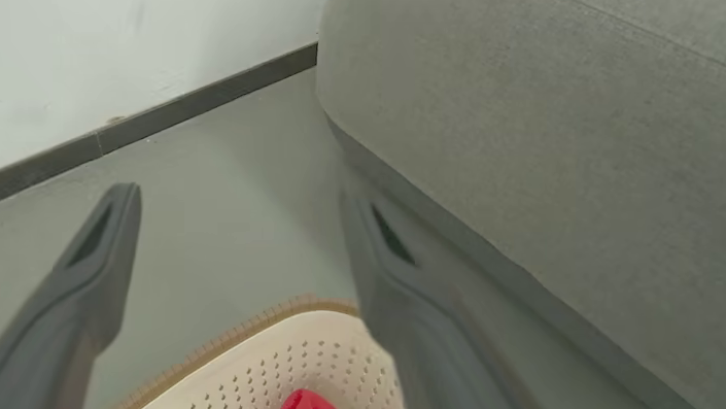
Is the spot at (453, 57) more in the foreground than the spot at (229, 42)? yes
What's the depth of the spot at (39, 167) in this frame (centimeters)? 63.4
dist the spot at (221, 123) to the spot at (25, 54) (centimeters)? 31.2
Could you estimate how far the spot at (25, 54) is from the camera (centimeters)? 53.4
